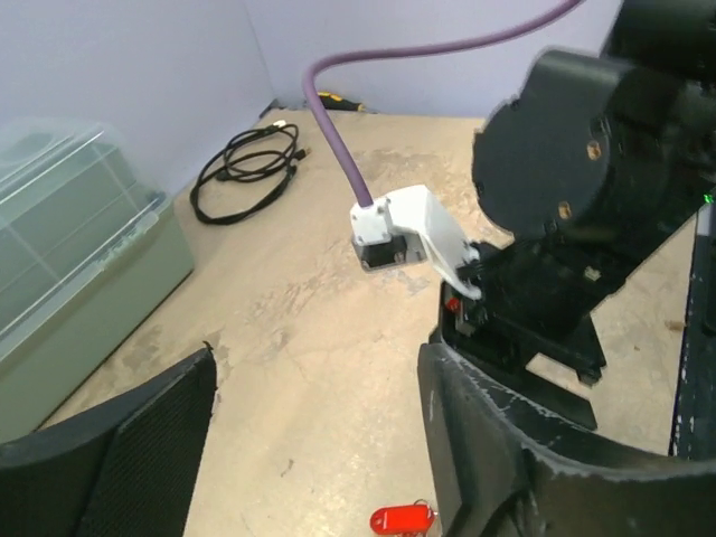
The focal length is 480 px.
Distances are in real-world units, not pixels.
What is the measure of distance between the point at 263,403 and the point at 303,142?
489mm

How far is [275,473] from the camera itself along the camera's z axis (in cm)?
40.5

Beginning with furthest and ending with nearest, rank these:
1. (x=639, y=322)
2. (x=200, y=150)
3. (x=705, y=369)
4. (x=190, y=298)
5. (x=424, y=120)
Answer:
(x=200, y=150) > (x=424, y=120) > (x=190, y=298) > (x=639, y=322) > (x=705, y=369)

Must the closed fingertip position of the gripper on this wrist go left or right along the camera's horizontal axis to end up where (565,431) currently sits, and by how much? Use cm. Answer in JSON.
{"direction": "right", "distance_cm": 4.7}

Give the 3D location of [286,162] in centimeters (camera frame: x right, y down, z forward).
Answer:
(-11.2, -16.6, 75.4)

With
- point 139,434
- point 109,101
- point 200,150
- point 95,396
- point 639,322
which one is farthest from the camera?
point 200,150

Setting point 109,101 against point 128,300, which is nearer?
point 128,300

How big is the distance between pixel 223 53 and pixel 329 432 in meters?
0.71

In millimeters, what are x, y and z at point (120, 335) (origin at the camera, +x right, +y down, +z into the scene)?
(-276, 77, 549)

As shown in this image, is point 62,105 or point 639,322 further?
point 62,105

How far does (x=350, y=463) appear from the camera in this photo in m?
0.40

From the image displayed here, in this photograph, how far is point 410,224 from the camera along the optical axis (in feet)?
0.83

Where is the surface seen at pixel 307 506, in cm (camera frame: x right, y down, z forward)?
(-4.1, 19.1, 38.1)

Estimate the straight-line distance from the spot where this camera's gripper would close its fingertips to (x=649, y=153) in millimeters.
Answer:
139

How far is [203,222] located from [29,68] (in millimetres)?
282

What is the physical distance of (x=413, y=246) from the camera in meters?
0.26

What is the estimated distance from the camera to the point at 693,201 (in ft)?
0.69

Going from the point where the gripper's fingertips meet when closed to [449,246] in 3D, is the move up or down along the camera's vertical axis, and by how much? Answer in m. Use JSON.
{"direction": "up", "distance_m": 0.038}

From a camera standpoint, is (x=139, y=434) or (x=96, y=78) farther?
(x=96, y=78)

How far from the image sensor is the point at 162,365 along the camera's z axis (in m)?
0.52

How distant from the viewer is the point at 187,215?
28.84 inches

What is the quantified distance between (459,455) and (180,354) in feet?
1.55

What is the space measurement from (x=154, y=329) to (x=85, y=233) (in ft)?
0.46

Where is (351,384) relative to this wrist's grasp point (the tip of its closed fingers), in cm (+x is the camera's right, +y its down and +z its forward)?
(0.4, 8.4, 30.6)

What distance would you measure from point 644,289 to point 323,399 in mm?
324

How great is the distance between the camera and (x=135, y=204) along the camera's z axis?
1.722 ft

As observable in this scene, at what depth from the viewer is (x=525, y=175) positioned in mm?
186
